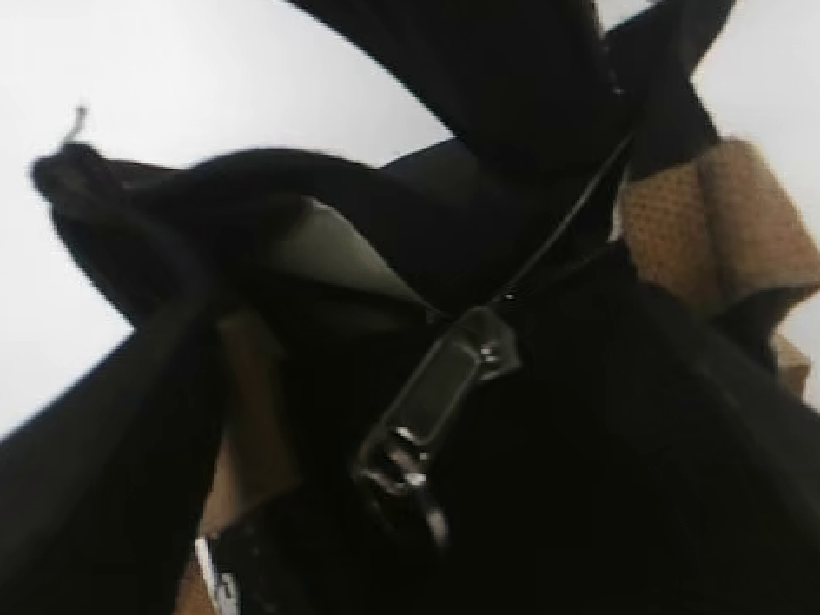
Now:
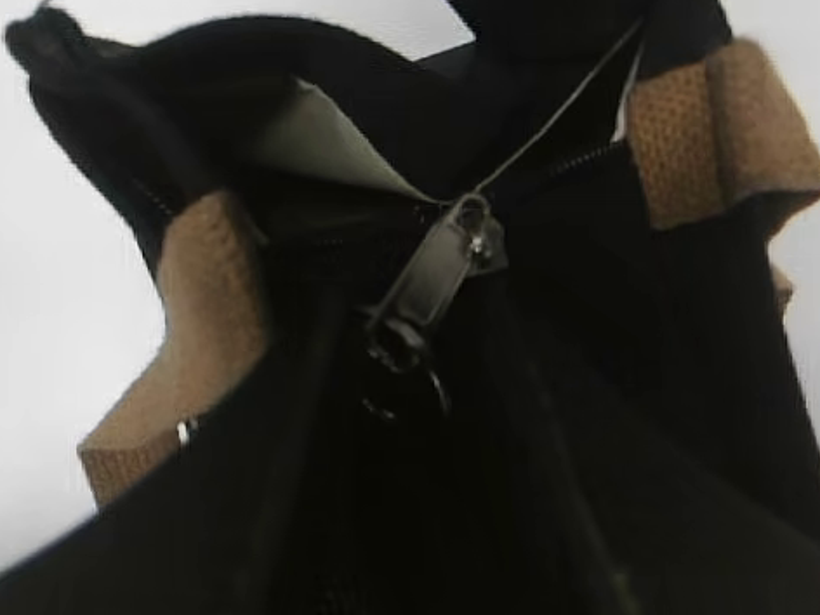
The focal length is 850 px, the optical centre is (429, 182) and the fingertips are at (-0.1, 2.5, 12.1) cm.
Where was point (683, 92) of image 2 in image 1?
[676, 192]
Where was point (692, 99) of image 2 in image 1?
[685, 199]
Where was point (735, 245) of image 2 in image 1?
[739, 341]
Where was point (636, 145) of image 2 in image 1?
[633, 244]
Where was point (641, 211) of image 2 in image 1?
[644, 310]
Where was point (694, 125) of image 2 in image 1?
[688, 225]
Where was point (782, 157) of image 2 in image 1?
[778, 252]
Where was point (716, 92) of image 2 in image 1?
[708, 192]
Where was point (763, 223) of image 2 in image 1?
[765, 317]
